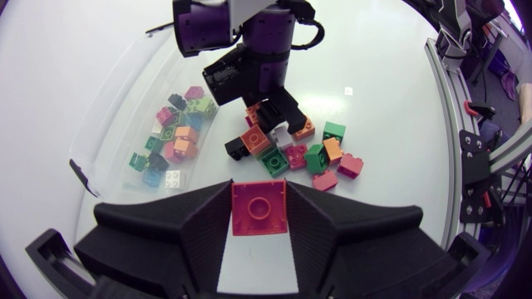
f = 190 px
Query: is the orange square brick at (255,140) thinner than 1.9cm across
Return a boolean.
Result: false
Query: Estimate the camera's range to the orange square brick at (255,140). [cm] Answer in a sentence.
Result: The depth at the orange square brick at (255,140) is 28.1cm.
